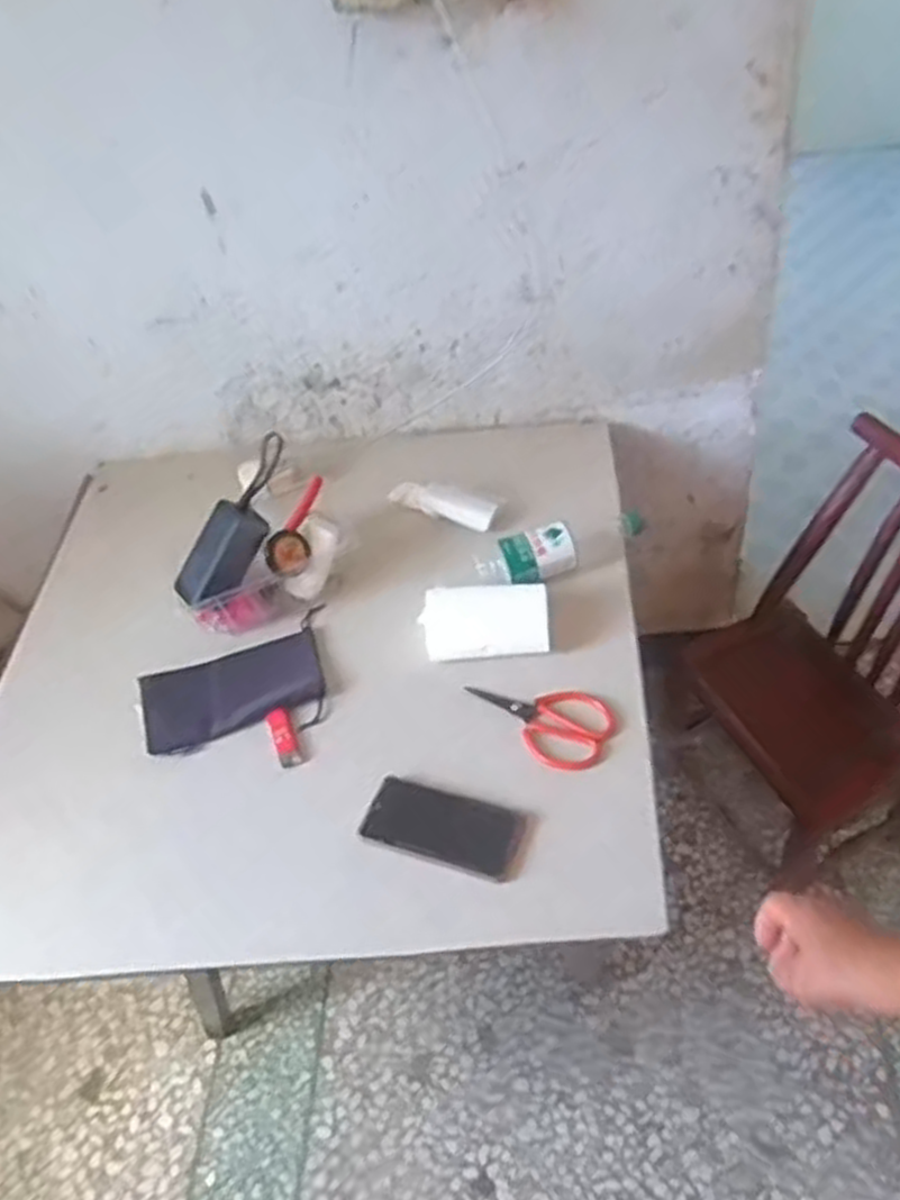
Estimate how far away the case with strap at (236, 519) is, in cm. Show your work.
Edges: (282, 438), (190, 607)
True size across the line of sight ~ 23.1 cm
Size in the image = sqrt((282 - 190)**2 + (607 - 438)**2) = 192 px
Focal length ~ 890 px
Depth = focal length * true size / size in the image = 890 * 23.1 / 192 = 107.1 cm
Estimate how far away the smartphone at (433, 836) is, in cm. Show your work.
Edges: (371, 801), (521, 850)
True size across the line of sight ~ 16.3 cm
Size in the image = sqrt((521 - 371)**2 + (850 - 801)**2) = 158 px
Depth = focal length * true size / size in the image = 890 * 16.3 / 158 = 91.8 cm
